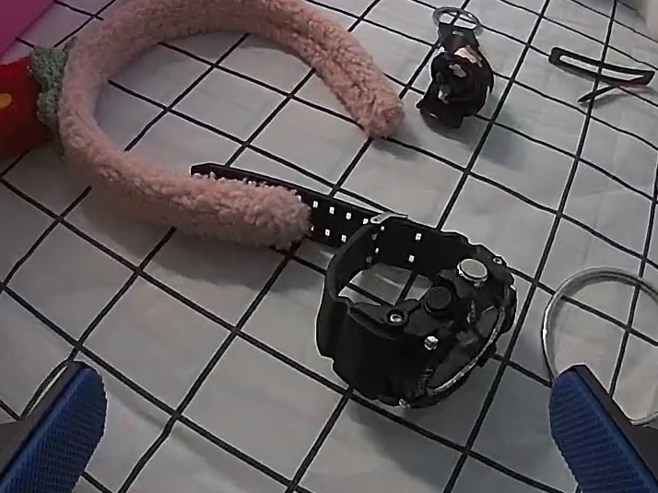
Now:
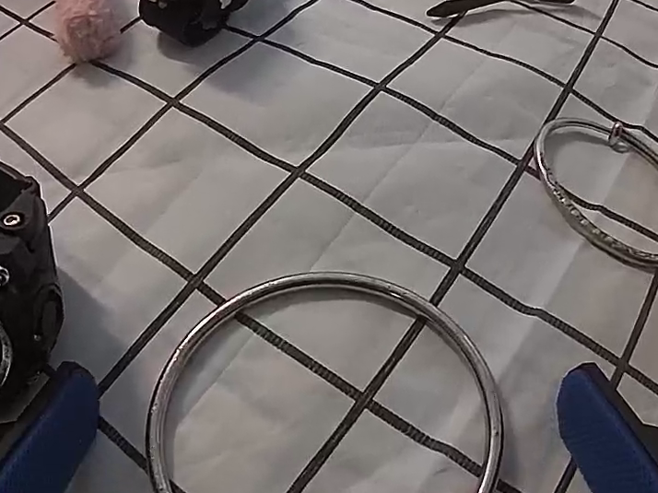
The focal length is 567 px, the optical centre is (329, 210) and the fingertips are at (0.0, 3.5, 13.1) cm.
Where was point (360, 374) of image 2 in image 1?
[622, 316]
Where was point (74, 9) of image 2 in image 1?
[386, 102]
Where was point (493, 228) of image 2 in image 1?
[652, 237]
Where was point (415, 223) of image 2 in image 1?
[620, 238]
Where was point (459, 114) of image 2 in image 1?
[619, 173]
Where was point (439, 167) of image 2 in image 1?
[620, 205]
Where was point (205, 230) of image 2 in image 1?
[527, 253]
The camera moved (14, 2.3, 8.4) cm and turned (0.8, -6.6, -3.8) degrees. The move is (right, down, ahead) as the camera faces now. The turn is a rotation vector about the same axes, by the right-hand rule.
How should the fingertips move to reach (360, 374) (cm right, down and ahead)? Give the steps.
Same point in image 1: (622, 316)
Lens distortion: too large to triangulate
Depth by eye ≈ 11.6 cm
Right of the camera = (x - centre x) × depth / focal length = (360 - 329) × 11.6 / 567 = 0.6 cm
Down from the camera = (y - centre y) × depth / focal length = (374 - 210) × 11.6 / 567 = 3.4 cm
Offset = (right, down, depth) - fingertips = (0.6, 3.4, 11.6) - (0.0, 3.5, 13.1) = (0.6, -0.1, -1.5) cm
Would the fingertips close on that exact spot? yes
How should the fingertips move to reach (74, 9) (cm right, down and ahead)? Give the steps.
Same point in image 1: (386, 102)
Lens distortion: too large to triangulate
Depth by eye ≈ 16.3 cm
Right of the camera ≈ -8.3 cm
Down from the camera ≈ -6.5 cm
Offset = (right, down, depth) - fingertips = (-8.3, -6.5, 16.3) - (0.0, 3.5, 13.1) = (-8.3, -10.0, 3.2) cm
Would the fingertips close on that exact spot? no
